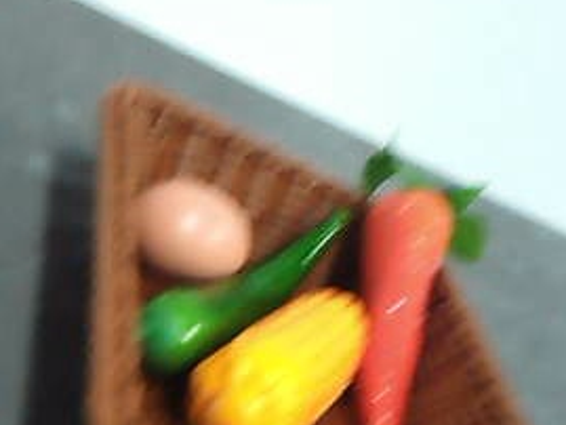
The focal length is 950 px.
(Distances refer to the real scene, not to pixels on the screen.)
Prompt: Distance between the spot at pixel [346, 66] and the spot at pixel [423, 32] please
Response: Just about 6.5 centimeters.

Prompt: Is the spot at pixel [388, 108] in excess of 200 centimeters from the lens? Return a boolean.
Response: false

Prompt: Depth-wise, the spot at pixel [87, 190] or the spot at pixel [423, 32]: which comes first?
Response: The spot at pixel [87, 190], I think.

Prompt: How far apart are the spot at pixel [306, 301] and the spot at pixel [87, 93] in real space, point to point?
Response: roughly 25.8 centimeters

